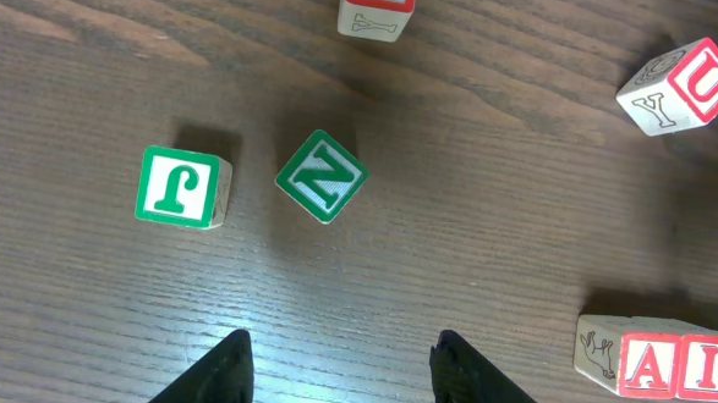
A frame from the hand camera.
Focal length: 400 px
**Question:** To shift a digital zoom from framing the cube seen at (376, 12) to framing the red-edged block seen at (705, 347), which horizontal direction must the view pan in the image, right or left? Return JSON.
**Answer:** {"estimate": "right"}

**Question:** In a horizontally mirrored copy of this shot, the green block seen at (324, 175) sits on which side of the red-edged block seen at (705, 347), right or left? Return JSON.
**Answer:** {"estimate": "right"}

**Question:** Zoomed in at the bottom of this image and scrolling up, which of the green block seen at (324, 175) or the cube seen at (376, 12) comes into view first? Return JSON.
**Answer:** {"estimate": "the green block"}

